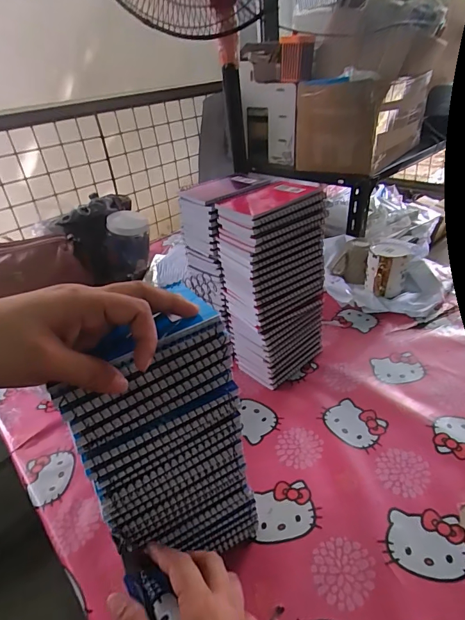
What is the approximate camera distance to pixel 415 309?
2.468 feet

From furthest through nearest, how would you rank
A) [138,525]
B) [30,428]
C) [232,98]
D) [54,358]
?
[232,98], [30,428], [138,525], [54,358]

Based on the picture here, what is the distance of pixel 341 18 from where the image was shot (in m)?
0.938

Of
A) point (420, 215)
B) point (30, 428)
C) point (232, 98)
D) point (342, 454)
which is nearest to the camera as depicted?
point (342, 454)

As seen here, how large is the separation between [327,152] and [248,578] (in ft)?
3.092

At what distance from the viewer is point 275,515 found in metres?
0.451

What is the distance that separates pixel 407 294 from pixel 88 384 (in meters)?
0.703

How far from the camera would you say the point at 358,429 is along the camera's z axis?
54.3cm

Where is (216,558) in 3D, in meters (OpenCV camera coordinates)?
(-0.013, 0.202, 0.313)

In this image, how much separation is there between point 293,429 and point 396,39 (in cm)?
95.0

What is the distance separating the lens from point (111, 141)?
103.1cm

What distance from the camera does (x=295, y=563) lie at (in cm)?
40.7

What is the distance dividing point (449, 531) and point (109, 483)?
36.8 cm

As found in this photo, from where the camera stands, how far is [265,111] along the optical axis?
1129 mm

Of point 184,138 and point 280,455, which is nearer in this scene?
point 280,455

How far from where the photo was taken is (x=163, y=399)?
0.298 metres

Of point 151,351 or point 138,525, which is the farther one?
point 138,525

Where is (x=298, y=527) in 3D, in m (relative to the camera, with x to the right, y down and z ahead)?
(0.074, 0.245, 0.435)

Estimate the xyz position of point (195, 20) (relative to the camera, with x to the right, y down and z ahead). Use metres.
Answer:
(-0.075, -0.591, 0.785)

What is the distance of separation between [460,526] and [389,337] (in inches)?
13.17

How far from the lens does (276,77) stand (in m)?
1.155

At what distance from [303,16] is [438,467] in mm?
1420
